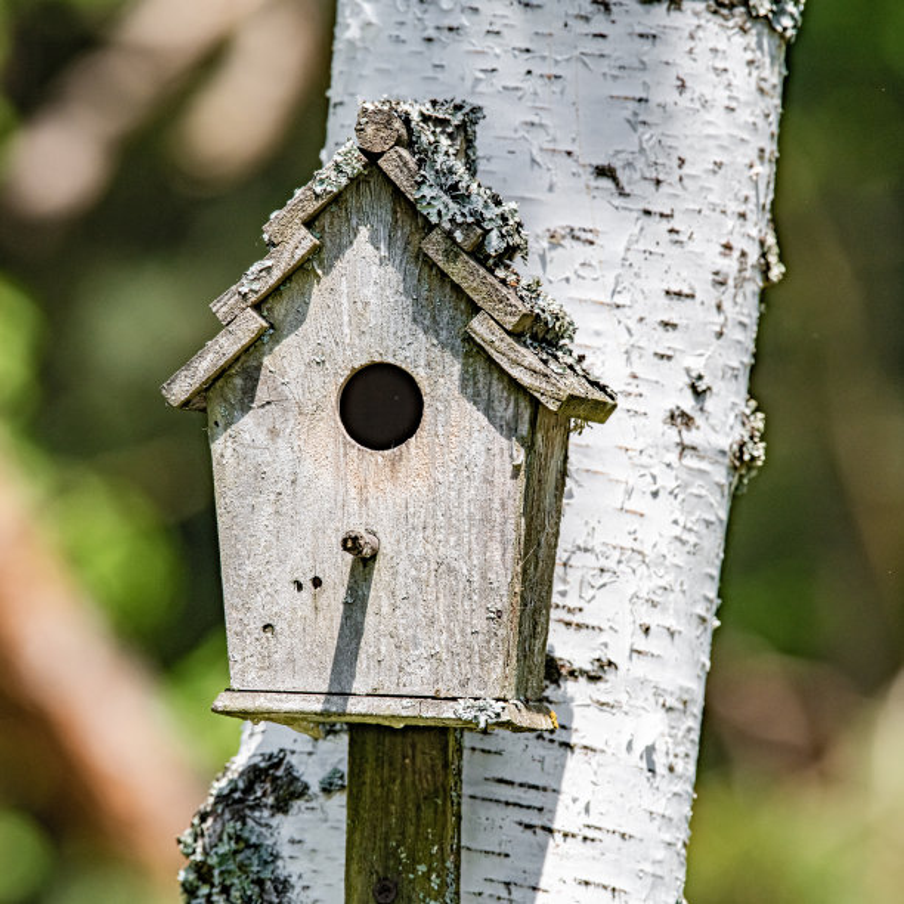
How far away from the viewer does the birdhouse roof @ x=445, y=247 sit?
[1] 171.8 cm [2] 82.2 cm [3] 39.3 cm [4] 18.8 cm
[2]

How far is it from the birdhouse roof @ x=445, y=247 over to the birdhouse entrance hole @ x=381, y=406?
[1] 7.1 cm [2] 11.6 cm
[1]

What is the distance between the camera and the birdhouse base ledge @ x=383, y=711?
[1] 82.3 cm [2] 17.6 cm [3] 38.1 cm [4] 177.6 cm
[1]

how far away is the birdhouse @ x=389, y=446 from the camera in this shot
[1] 52.0 cm [2] 83.7 cm
[2]

